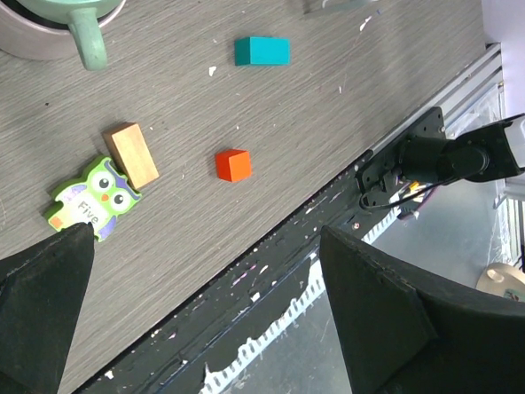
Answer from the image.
<question>Can you tell which is nearer the fingertips, the brown block located at column 124, row 138 or the teal block located at column 260, row 51?</question>
<answer>brown block</answer>
<question>By how much, and which way, is the green owl block located at column 97, row 196 off to the side of the gripper (millimetres)? Count right as positive.</question>
<answer>-90</answer>
<question>How far forward, along the gripper's axis, is the green owl block located at column 97, row 196 from the tips of the jaws (millimetres)?</question>
<answer>110</answer>
